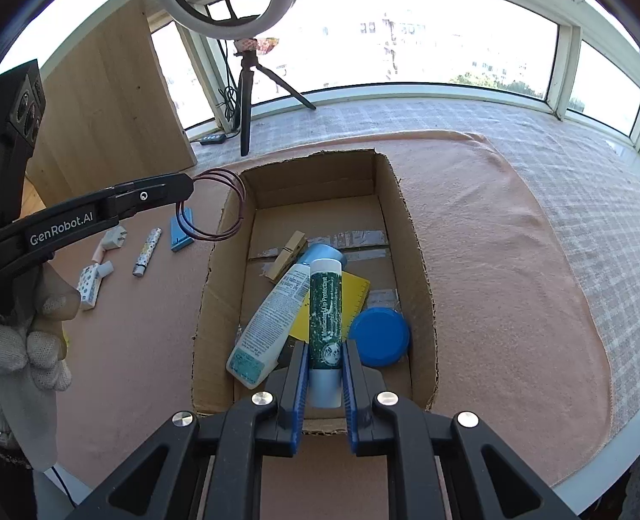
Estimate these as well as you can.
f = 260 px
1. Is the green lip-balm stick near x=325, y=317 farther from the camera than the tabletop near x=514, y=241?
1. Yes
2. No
2
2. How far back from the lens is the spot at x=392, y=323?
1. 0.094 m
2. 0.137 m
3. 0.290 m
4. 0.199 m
4
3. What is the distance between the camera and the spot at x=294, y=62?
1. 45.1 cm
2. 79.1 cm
1
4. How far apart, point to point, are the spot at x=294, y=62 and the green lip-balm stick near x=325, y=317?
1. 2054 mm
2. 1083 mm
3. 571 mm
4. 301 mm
3
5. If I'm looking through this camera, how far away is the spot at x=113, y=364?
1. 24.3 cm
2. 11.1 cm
1
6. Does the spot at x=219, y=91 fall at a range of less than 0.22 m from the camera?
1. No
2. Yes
1
